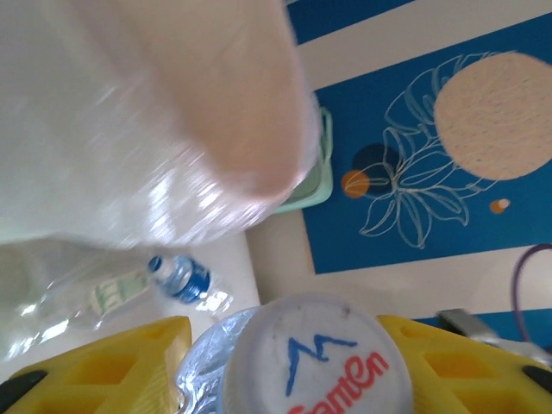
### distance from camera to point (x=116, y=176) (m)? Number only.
0.111

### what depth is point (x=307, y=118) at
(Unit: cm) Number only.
27.6

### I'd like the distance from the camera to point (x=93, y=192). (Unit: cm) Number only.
11.5

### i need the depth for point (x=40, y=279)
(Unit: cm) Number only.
29.1

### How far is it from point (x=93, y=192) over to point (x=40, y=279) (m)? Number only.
0.236

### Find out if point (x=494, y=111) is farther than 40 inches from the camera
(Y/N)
N

